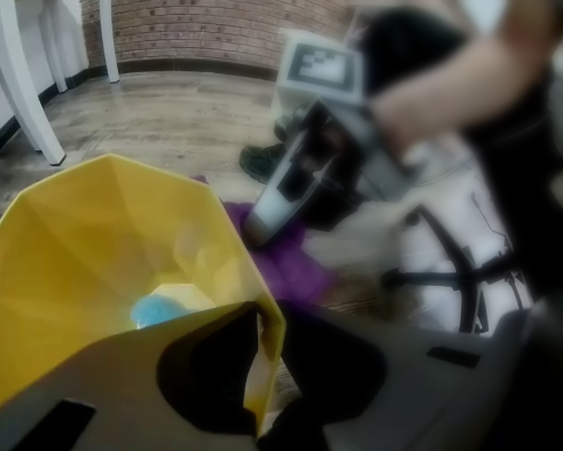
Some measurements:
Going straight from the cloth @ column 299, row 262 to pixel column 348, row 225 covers 0.443 m.
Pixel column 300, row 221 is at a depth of 0.166 m.
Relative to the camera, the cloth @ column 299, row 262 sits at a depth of 0.147 m.
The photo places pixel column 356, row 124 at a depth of 0.106 m.
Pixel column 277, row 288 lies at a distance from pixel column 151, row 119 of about 0.809 m.
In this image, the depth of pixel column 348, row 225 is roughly 0.542 m.
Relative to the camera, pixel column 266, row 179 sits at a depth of 0.505 m.
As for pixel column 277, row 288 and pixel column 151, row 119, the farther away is pixel column 151, row 119.
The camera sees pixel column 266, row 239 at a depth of 0.138 m.
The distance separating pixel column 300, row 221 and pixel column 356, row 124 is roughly 0.095 m.
